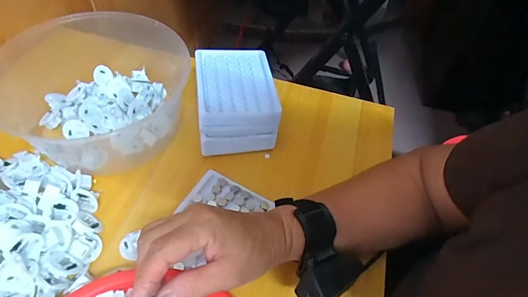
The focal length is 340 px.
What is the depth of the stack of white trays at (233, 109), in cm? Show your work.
Edge pixels: (238, 49), (238, 153)
Actual span ≈ 14.1 cm
Span in pixels = 153 − 49 = 104 px
Distance = focal length × actual span ÷ span in pixels = 340 × 14.1 ÷ 104 = 46.1 cm
